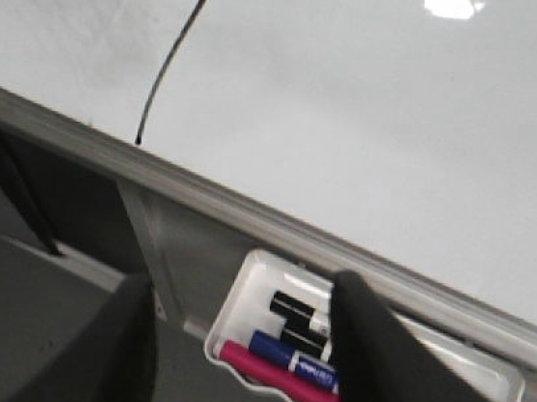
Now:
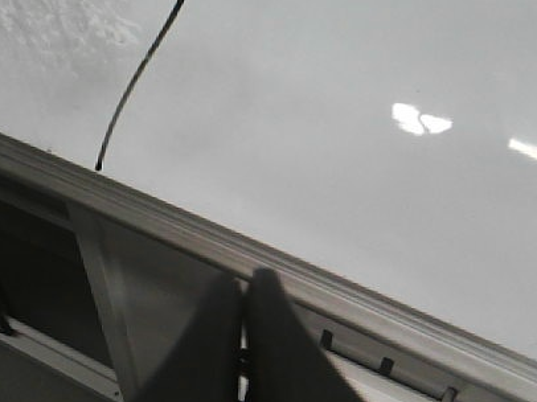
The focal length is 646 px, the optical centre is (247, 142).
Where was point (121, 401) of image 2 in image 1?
[164, 317]
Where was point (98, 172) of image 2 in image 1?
[138, 147]
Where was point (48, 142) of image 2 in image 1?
[87, 114]
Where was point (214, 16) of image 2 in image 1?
out of view
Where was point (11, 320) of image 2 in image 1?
[59, 244]
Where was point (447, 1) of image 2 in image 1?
out of view
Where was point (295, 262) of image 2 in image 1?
[329, 236]
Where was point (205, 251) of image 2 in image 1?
[242, 224]
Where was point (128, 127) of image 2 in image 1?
[165, 103]
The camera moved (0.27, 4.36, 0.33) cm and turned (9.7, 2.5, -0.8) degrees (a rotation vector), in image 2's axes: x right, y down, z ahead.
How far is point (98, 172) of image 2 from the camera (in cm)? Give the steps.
In image 1: (138, 147)
Lens distortion: small
Corrected for the turn = (138, 147) rotated by (-9.7, -2.5, 0.8) degrees = (106, 256)
Shift in y = 256 − 172 = 84 px
Pixels from centre = 256 − 142 = 114 px
Depth = (focal length × move down − pixels from centre × move ahead) ÷ shift = (646 × 4.36 − 114 × 0.33) ÷ 84 = (2816.56 − 37.62) ÷ 84 = 2778.94 ÷ 84 = 33.1 cm
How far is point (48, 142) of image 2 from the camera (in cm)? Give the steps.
In image 1: (87, 114)
Lens distortion: small
Corrected for the turn = (87, 114) rotated by (-9.7, -2.5, 0.8) degrees = (55, 222)
Shift in y = 222 − 142 = 80 px
Pixels from centre = 222 − 142 = 80 px
Depth = (focal length × move down − pixels from centre × move ahead) ÷ shift = (646 × 4.36 − 80 × 0.33) ÷ 80 = (2816.56 − 26.4) ÷ 80 = 2790.16 ÷ 80 = 34.9 cm
